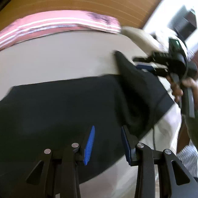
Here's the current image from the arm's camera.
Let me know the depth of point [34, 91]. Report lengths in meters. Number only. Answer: 0.170
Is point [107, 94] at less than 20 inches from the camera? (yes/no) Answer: Yes.
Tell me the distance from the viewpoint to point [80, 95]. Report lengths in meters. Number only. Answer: 0.203
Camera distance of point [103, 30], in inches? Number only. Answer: 16.2
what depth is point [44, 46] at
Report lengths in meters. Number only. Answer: 0.248
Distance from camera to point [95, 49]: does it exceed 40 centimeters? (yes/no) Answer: No.
